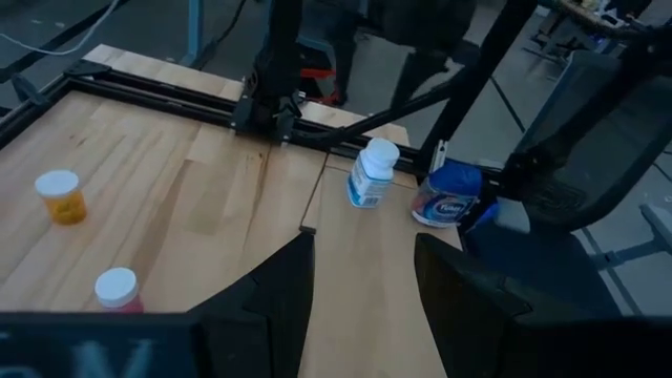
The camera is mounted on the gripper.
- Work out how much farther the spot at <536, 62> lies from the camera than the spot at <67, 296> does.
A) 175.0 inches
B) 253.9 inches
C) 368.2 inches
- A
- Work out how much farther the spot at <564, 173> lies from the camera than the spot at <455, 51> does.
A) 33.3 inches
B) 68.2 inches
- A
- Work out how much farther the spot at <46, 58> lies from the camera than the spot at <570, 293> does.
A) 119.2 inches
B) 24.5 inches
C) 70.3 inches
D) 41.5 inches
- D
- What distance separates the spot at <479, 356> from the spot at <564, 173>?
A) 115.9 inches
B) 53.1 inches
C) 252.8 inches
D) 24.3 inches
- B
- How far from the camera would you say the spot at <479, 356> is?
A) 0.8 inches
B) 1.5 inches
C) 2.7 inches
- C
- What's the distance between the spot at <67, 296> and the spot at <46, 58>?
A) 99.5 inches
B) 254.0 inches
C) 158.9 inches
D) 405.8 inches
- A
